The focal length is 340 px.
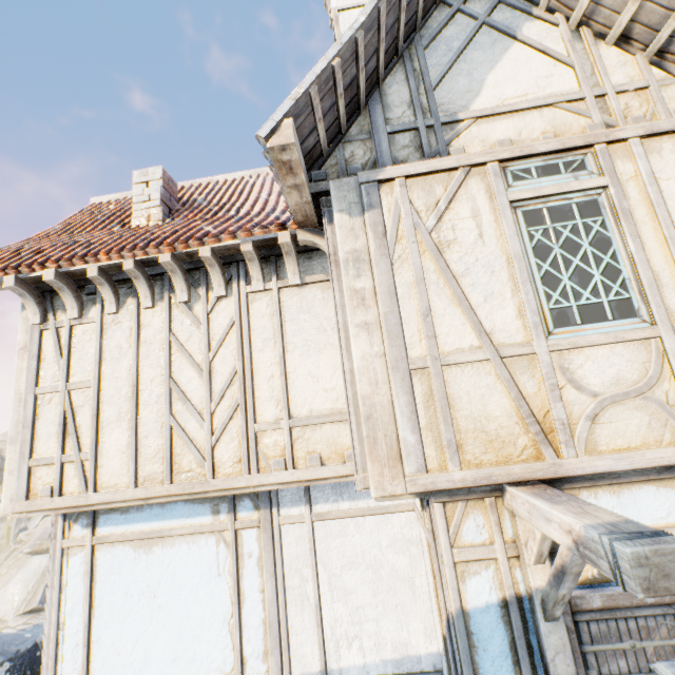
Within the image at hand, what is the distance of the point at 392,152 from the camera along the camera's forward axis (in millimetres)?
3689

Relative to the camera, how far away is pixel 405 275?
314cm

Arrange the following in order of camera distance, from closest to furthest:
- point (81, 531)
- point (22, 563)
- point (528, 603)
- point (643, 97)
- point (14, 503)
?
point (528, 603)
point (643, 97)
point (14, 503)
point (81, 531)
point (22, 563)

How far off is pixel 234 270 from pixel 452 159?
2.94m

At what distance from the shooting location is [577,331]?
2.88m

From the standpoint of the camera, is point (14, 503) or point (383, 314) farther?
point (14, 503)

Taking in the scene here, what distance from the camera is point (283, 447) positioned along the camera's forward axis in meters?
4.04

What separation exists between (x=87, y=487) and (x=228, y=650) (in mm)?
2640

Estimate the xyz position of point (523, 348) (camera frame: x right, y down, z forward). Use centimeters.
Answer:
(158, 9, 287)

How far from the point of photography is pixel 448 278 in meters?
3.06

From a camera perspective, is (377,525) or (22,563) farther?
(22,563)

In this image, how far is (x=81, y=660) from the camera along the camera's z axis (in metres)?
4.27

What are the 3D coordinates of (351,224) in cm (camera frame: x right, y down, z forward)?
(14, -111, 331)

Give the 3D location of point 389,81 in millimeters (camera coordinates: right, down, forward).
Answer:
(603, -2954, 3898)

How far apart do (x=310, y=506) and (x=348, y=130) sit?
4.58 m

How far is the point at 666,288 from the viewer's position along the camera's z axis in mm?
2895

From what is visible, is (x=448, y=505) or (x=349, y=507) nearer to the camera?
(x=448, y=505)

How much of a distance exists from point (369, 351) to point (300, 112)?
2.22 metres

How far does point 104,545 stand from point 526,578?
200 inches

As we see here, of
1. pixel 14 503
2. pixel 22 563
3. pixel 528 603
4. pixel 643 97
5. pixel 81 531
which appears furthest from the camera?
pixel 22 563

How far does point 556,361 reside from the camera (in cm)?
285

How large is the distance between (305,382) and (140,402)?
2146mm

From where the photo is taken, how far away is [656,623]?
98.8 inches
